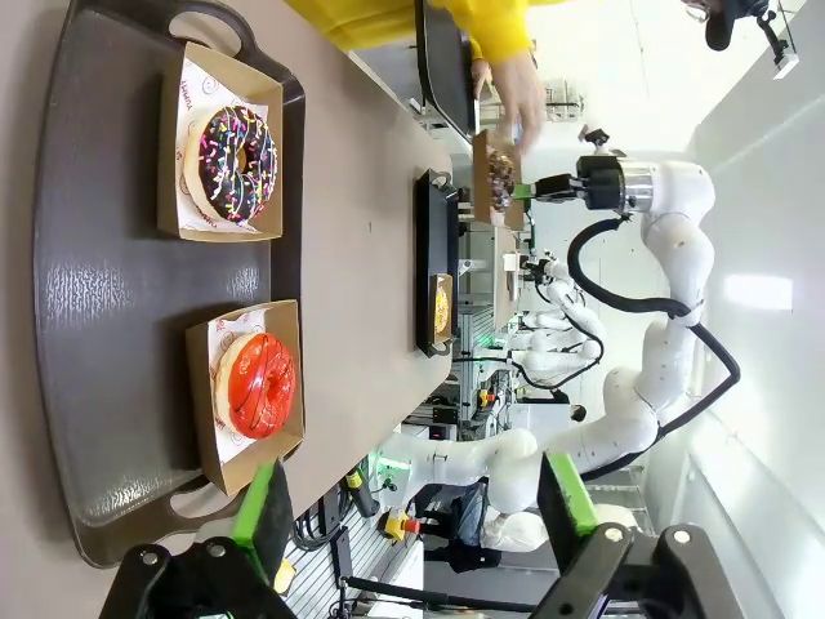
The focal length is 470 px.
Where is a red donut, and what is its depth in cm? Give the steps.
Position in the image: (255, 377)
Opposite edges: (243, 435), (266, 334)
Size in the image = √((266 − 243)² + (435 − 334)²) = 104 px
Actual size ≈ 8.8 cm
Distance = focal length × actual size ÷ size in the image = 470 × 8.8 ÷ 104 = 39.8 cm
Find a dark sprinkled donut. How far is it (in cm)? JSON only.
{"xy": [236, 192], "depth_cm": 33.0}
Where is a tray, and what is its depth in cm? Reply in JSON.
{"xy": [121, 286], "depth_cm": 27.4}
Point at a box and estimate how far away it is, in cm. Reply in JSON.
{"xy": [248, 83], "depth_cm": 35.8}
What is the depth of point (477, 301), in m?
3.012
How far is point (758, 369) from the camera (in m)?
2.392
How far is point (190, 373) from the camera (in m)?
0.336
